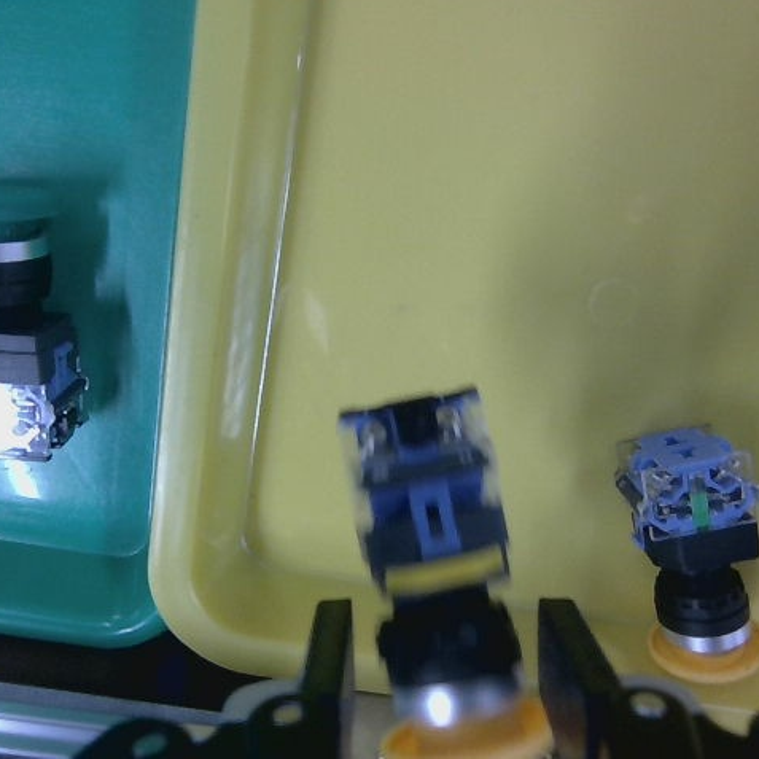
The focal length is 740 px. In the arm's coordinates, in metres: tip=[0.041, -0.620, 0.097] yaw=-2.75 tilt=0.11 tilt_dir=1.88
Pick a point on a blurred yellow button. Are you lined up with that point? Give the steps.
Blurred yellow button: pixel (425, 513)
Spot straight below the gripper: (444, 643)
Offset right in the image ≈ -0.003 m
Offset up in the image ≈ 0.028 m
Image right, in the arm's axes = (cos(yaw), sin(yaw)) = (cos(-2.75), sin(-2.75)) = (-0.924, -0.382)
Image up, in the arm's axes = (-sin(yaw), cos(yaw)) = (0.382, -0.924)
Move = offset right × image right + offset up × image up = -0.003 × (-0.924, -0.382) + 0.028 × (0.382, -0.924) = (0.013, -0.025) m
Goal = tip + move = (0.041, -0.620) + (0.013, -0.025) = (0.054, -0.645) m
Length of the move = √(0.013² + (-0.025)²) = 0.028 m
Lined up (within 0.02 m)? 0.028 ≥ 0.02, so no
